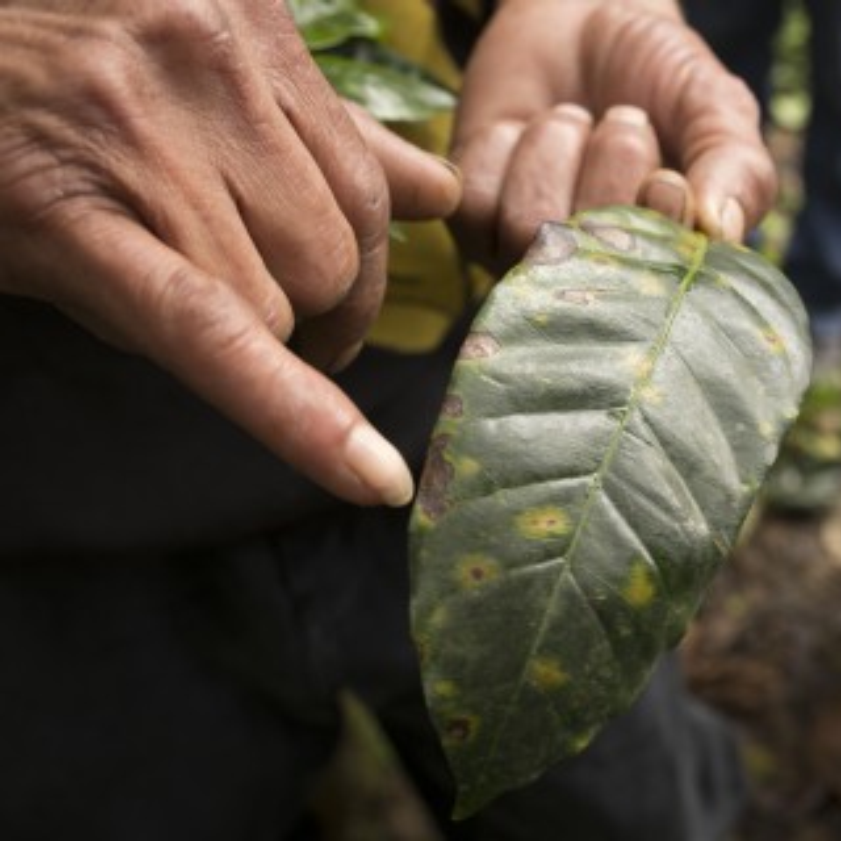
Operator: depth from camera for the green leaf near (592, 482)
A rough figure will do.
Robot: Depth: 455 millimetres.
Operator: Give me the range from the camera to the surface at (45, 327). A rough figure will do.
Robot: I'd estimate 564 millimetres.
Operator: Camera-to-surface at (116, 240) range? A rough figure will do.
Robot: Looks like 447 millimetres.
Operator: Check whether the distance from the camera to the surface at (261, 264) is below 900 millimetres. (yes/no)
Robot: yes
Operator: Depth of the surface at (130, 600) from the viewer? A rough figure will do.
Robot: Depth: 643 millimetres.
